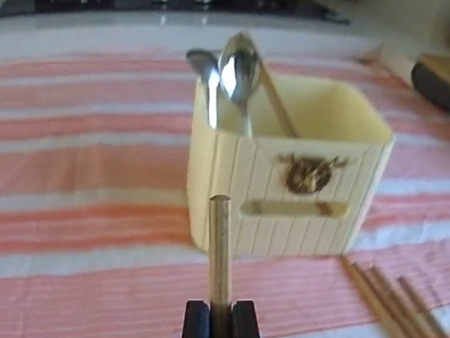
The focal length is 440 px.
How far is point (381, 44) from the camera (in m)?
0.866
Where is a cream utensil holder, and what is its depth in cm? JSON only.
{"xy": [300, 194], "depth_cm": 35.7}
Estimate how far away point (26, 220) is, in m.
0.393
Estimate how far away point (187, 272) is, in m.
0.375
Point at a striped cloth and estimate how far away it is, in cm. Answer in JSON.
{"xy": [18, 263], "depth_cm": 35.3}
